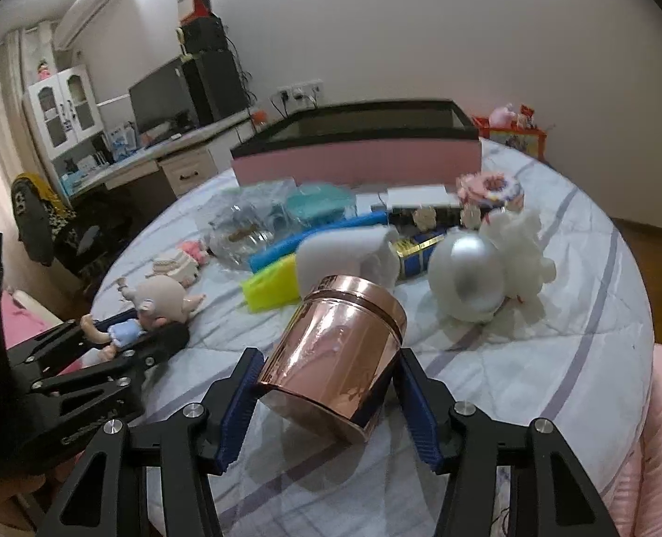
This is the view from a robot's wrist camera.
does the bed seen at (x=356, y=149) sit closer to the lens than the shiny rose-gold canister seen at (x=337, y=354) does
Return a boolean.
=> false
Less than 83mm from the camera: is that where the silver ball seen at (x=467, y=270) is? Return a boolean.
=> false
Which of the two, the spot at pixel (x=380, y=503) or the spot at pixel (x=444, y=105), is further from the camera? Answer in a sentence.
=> Comparing the spot at pixel (x=380, y=503) with the spot at pixel (x=444, y=105), the object at greater depth is the spot at pixel (x=444, y=105).
